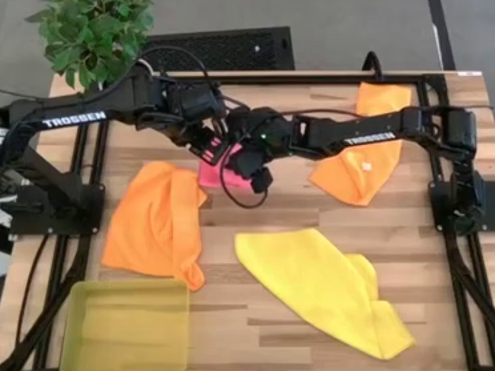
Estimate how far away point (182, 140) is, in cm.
80.4
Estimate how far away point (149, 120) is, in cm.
67.4
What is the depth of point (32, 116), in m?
0.639
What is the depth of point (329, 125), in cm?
80.5
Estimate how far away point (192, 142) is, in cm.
82.9
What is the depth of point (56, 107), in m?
0.649
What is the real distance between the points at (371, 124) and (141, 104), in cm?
39.4
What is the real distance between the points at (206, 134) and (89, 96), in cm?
23.9
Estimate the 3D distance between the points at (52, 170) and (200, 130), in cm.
30.2
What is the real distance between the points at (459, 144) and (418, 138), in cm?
6.5
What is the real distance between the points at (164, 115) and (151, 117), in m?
0.021
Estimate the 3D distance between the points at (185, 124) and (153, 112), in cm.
11.1
